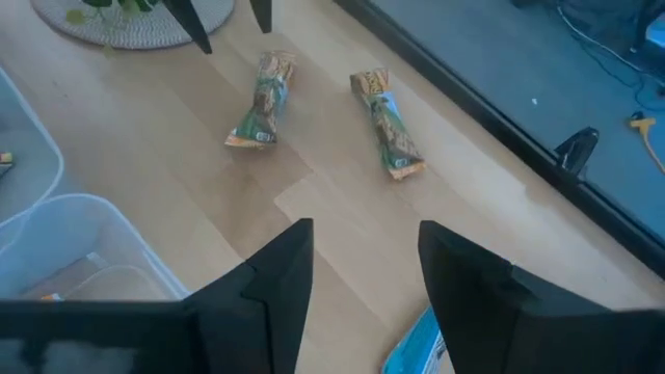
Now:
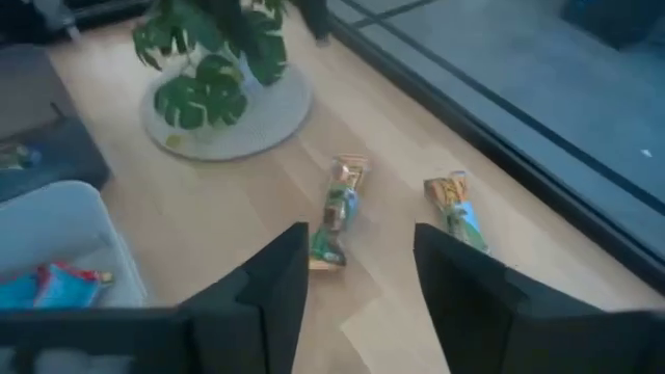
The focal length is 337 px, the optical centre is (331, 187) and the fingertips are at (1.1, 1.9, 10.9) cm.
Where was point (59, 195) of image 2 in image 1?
out of view
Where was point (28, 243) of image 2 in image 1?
out of view
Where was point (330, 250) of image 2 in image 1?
[261, 130]
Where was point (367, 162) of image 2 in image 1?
[294, 58]
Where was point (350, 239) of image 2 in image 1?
[279, 123]
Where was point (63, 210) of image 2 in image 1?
out of view
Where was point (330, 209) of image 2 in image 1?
[261, 94]
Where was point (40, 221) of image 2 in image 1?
out of view
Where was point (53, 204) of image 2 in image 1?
out of view
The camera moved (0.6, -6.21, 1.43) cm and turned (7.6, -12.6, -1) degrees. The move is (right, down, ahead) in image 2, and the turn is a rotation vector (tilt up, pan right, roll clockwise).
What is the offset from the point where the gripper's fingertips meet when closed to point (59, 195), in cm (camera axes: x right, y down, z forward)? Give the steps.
In image 1: out of view, so can't triangulate
Depth ≈ 23.3 cm
Right of the camera ≈ -19.1 cm
Down from the camera ≈ 0.6 cm
Offset = (right, down, depth) - fingertips = (-19.1, 0.6, 23.3) - (1.1, 1.9, 10.9) = (-20.2, -1.3, 12.4) cm
Is that point where the fingertips would close? no
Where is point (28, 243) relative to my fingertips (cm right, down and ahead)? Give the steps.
In image 1: out of view, so can't triangulate
Depth ≈ 24.2 cm
Right of the camera ≈ -22.1 cm
Down from the camera ≈ 4.1 cm
Offset = (right, down, depth) - fingertips = (-22.1, 4.1, 24.2) - (1.1, 1.9, 10.9) = (-23.2, 2.2, 13.3) cm
Is that point where the fingertips would close? no
